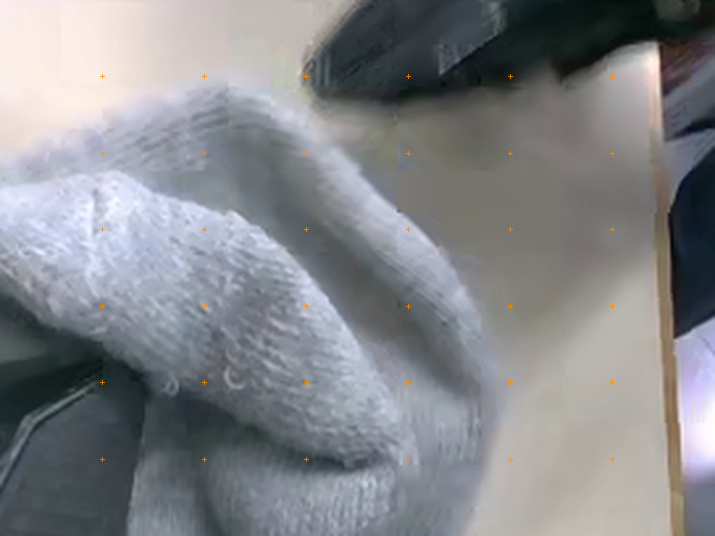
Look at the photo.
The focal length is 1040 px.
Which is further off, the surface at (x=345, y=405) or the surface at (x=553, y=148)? surface at (x=553, y=148)
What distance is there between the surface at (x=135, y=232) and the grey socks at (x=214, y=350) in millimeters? 13
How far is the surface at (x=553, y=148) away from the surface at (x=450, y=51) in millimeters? 79
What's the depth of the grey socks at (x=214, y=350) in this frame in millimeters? 99
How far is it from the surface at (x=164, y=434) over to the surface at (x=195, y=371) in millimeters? 9
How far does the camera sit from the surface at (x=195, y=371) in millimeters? 98
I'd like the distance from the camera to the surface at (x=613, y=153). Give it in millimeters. 272
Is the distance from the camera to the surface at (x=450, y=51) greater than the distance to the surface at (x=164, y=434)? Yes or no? Yes
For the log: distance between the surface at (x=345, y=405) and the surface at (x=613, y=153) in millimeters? 188
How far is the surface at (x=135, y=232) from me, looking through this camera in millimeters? 96
